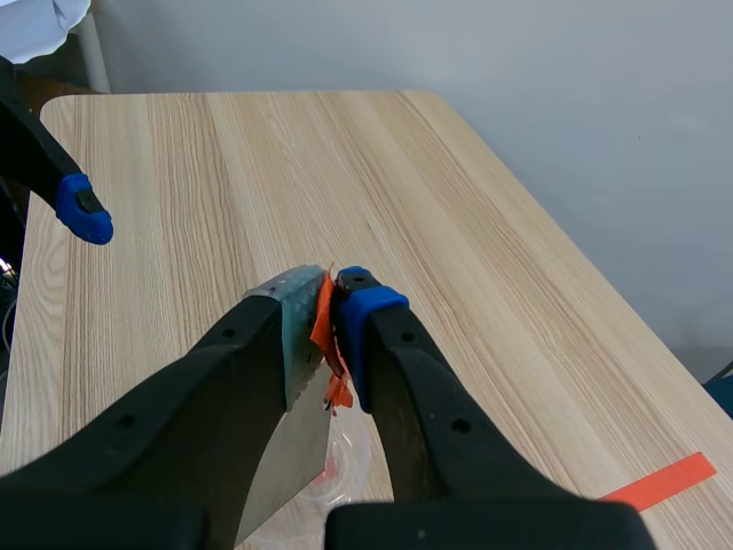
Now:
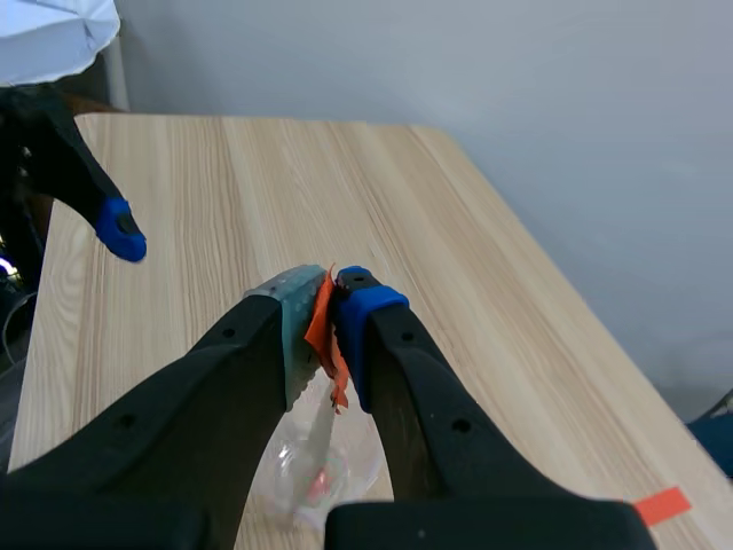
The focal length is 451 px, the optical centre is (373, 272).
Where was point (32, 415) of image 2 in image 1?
[18, 415]
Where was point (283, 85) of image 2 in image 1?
[268, 56]
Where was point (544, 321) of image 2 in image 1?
[553, 287]
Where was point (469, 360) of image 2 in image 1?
[476, 332]
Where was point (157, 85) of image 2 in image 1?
[137, 64]
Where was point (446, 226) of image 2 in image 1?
[446, 193]
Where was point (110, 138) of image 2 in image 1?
[87, 120]
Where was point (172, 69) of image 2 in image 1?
[151, 46]
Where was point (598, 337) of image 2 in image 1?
[610, 301]
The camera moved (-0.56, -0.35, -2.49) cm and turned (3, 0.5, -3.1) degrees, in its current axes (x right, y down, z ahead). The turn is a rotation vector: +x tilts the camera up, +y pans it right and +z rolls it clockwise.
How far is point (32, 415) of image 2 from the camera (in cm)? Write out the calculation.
Match in image 1: (18, 415)
Lens distortion: small
Without the rotation = (18, 415) rotated by (-3, -0.5, 3.1) degrees = (-3, 422)
Disparity in x = -3 − 32 = -35 px
Pixels from centre = -3 − 373 = -376 px
Depth = (focal length × move right − pixels from centre × move ahead) ÷ disparity = (451 × (-0.56) − (-376) × (-2.49)) ÷ (-35) = (-252.56 − 936.24) ÷ (-35) = -1188.8 ÷ (-35) = 34.0 cm
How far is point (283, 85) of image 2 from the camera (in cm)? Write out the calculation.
Match in image 1: (268, 56)
Lens distortion: small
Without the rotation = (268, 56) rotated by (-3, -0.5, 3.1) degrees = (277, 79)
Disparity in x = 277 − 283 = -6 px, too small to triangulate
Estimated depth ≈ 84.8 cm
